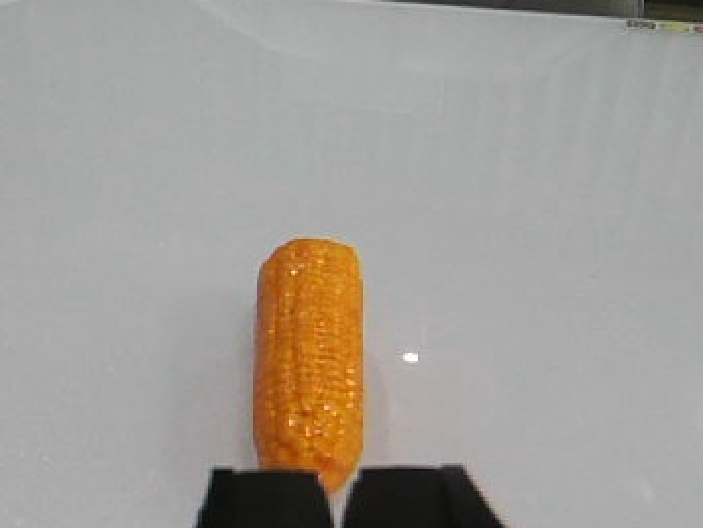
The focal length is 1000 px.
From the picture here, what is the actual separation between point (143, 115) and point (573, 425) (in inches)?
13.90

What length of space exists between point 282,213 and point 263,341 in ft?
0.556

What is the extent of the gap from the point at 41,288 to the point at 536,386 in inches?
8.71

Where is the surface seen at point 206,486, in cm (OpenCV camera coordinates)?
(-5.0, 7.7, 34.8)

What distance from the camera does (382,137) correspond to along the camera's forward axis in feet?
2.047

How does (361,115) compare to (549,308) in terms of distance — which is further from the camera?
(361,115)

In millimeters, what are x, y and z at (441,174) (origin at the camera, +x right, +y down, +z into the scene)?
(52, -52, 583)

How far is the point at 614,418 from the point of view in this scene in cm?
40.2

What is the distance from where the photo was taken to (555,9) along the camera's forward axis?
95.8 cm

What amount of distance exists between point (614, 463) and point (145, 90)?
0.412 m

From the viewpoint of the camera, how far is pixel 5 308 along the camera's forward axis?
1.420 ft

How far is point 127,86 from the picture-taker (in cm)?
66.5

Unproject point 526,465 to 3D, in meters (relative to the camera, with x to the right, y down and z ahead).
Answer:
(0.065, 0.075, 0.373)

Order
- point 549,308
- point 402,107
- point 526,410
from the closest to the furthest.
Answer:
point 526,410 < point 549,308 < point 402,107

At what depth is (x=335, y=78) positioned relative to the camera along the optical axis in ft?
2.330

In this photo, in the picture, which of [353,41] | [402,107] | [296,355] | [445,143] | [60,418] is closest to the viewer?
[296,355]

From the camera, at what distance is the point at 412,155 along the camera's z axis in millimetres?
603

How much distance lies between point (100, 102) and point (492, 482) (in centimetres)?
39.0

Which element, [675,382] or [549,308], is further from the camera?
[549,308]

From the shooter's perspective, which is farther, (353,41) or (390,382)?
(353,41)

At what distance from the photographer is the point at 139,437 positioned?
0.369 m

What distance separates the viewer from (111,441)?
1.201ft

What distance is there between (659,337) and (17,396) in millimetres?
277
